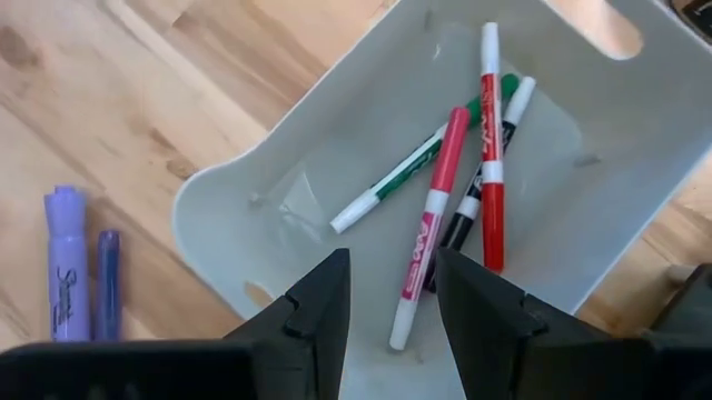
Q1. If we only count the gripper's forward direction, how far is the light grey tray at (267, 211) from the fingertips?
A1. 9.6 centimeters

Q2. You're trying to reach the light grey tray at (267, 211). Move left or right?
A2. left

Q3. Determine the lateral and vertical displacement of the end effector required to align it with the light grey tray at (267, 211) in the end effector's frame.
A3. 6.6 centimeters to the left, 2.3 centimeters down

